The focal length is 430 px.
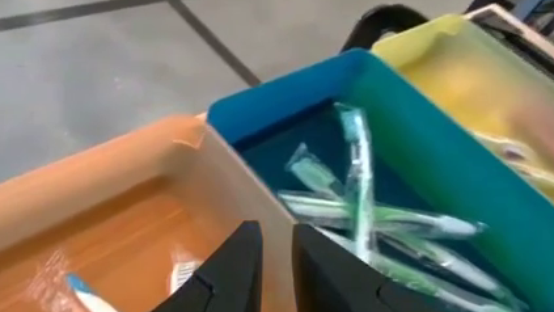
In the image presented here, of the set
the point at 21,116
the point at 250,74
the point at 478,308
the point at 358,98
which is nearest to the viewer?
the point at 478,308

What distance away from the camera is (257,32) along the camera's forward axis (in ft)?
6.839

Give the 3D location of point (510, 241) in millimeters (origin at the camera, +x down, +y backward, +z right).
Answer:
(67, -342, 180)

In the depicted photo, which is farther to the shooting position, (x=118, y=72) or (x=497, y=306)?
(x=118, y=72)

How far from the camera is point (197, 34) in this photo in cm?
190.3

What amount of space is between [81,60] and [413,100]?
4.885 feet

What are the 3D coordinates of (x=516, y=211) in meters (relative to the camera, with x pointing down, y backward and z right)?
(0.042, -0.334, 0.180)

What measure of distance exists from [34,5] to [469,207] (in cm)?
185.9

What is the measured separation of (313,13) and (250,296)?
246.0 cm

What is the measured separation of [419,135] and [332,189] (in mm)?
99

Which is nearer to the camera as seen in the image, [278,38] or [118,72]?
[118,72]

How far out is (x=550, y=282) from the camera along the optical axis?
33.0 centimetres

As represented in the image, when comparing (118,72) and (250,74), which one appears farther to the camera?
(250,74)

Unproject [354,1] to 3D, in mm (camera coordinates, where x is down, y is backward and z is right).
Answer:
(-928, -2655, 458)

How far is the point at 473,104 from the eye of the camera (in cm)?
51.5

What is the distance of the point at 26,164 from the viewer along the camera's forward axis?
1186 mm

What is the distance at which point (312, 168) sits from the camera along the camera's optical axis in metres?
0.325

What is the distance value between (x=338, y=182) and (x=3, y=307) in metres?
0.233

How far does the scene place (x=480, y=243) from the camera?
0.355m

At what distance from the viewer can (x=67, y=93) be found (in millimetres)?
1417

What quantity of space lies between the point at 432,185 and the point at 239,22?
1869 millimetres

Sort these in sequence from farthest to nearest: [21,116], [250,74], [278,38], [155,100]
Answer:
1. [278,38]
2. [250,74]
3. [155,100]
4. [21,116]

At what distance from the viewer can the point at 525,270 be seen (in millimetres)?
339
